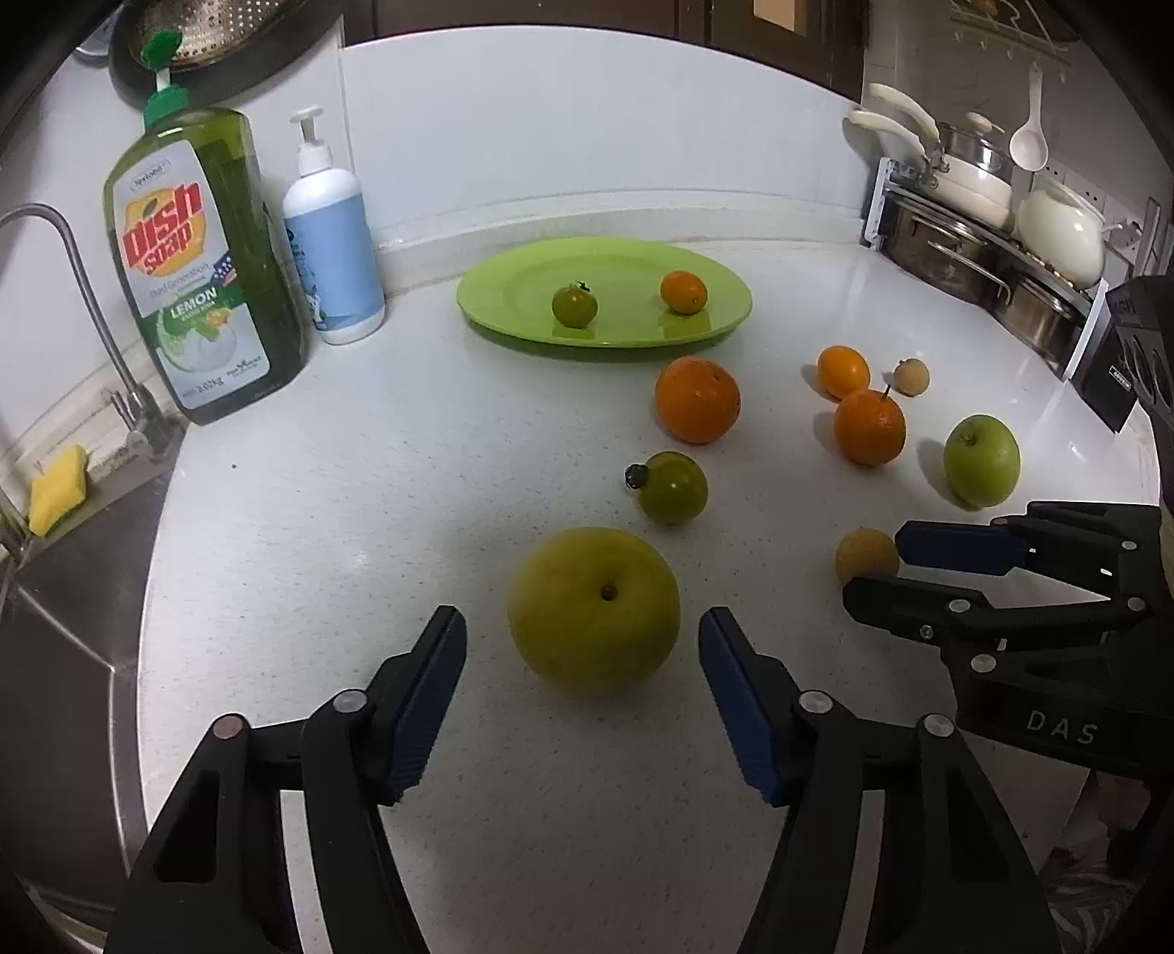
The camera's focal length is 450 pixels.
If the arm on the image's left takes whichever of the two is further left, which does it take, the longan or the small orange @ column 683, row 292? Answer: the small orange
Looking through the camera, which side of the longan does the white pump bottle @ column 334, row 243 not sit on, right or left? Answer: right
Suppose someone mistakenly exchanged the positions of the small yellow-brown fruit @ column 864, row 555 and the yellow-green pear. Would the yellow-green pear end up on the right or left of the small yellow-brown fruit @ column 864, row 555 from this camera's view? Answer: right
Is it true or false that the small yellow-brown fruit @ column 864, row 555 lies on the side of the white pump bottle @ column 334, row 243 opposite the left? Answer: true
